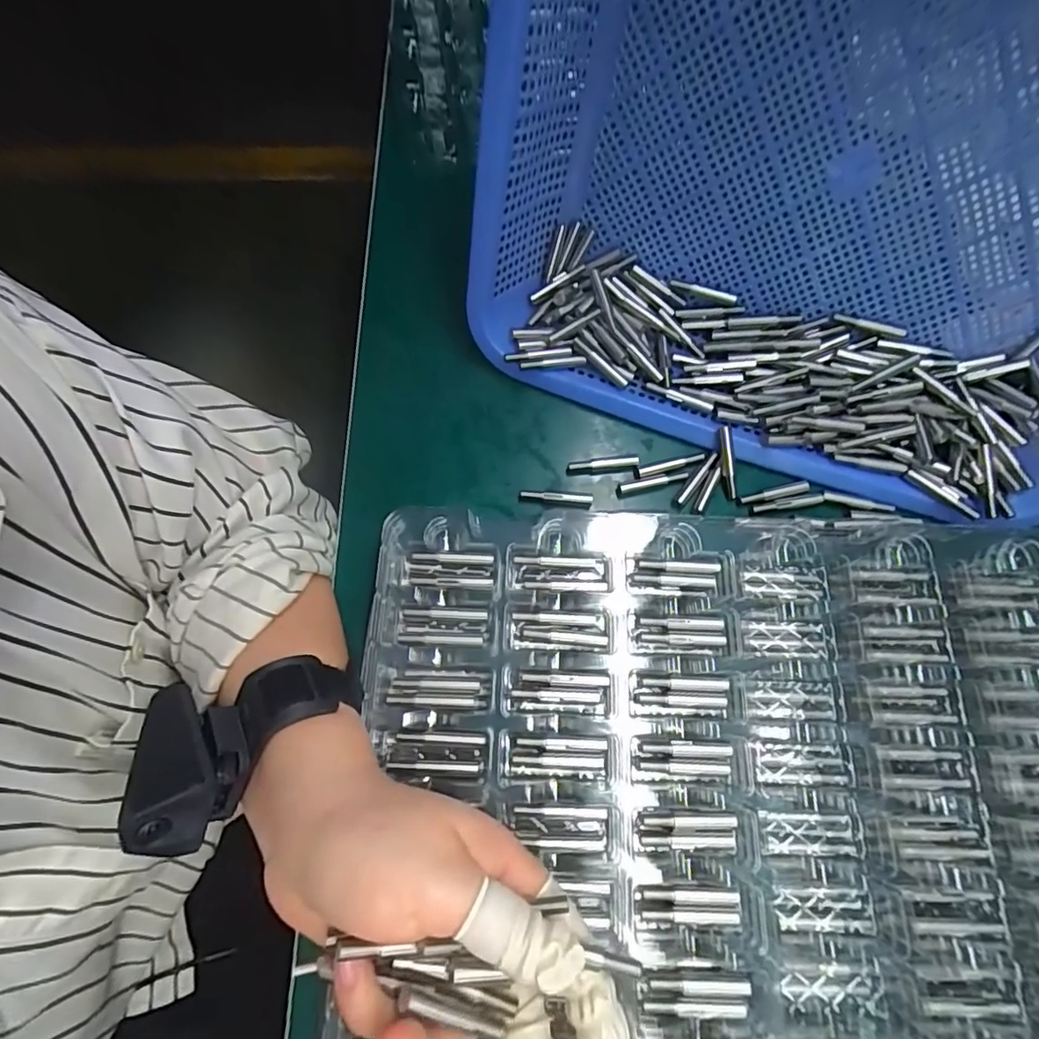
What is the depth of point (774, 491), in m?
0.327
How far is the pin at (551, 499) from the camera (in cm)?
32.8
